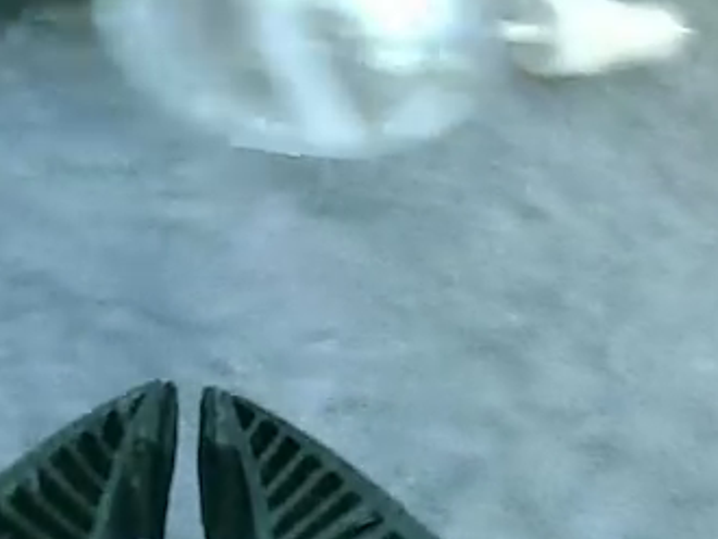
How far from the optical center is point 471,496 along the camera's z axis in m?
0.21

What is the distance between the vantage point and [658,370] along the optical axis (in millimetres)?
240

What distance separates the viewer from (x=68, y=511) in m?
0.10

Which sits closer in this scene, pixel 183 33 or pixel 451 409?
pixel 451 409

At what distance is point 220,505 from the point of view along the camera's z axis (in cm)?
11.3

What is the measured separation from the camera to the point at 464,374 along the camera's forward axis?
228mm

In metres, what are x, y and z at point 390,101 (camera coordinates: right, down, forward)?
(0.008, -0.045, 0.262)

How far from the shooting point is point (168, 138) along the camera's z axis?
241mm

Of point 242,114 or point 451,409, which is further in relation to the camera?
point 242,114

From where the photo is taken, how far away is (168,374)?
21.2 centimetres

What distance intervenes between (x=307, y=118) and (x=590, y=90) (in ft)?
0.27

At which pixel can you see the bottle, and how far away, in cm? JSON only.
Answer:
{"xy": [296, 27], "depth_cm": 26.7}

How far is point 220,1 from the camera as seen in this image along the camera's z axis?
265 millimetres

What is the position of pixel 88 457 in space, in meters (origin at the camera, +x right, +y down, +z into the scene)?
(-0.032, 0.022, 0.113)

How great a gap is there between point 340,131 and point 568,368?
0.08 m

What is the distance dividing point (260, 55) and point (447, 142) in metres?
0.06

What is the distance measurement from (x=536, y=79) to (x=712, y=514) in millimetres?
120

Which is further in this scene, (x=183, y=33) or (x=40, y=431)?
(x=183, y=33)
